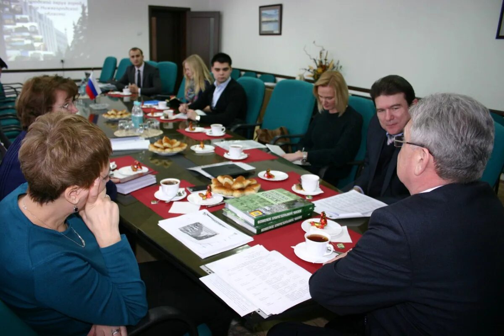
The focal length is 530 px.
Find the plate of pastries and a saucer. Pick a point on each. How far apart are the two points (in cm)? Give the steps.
Plate of pastries: pixel (234, 186), depth ≈ 223.4 cm
Saucer: pixel (309, 257), depth ≈ 179.0 cm
Difference across the image ≈ 35.1 cm
Depth difference = 223.4 − 179.0 = 44.4 cm
Straight-line distance = √(difference across the image² + depth difference²) = √(35.1² + 44.4²) = 56.6 cm
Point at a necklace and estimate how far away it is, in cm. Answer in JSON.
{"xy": [56, 230], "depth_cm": 158.4}
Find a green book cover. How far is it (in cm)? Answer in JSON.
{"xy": [269, 206], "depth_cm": 203.9}
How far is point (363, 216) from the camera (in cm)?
210.7
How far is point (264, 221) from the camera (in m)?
1.956
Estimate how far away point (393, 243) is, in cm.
143.6
